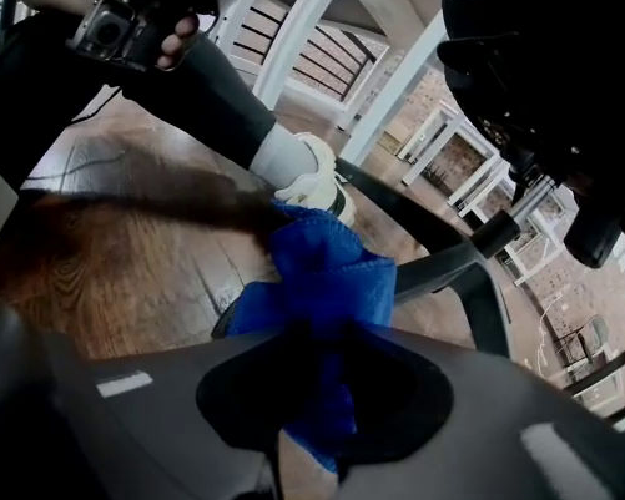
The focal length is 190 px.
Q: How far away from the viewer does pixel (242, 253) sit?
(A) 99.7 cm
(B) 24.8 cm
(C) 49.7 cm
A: (B)
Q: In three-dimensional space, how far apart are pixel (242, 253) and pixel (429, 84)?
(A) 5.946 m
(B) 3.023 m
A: (B)
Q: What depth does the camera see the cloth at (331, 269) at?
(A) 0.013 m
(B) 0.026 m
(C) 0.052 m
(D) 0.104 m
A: (D)
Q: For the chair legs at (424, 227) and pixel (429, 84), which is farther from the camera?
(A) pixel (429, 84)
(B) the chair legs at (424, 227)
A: (A)
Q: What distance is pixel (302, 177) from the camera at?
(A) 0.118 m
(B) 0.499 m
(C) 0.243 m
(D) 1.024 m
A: (C)
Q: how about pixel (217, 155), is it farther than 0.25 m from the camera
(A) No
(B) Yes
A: (B)
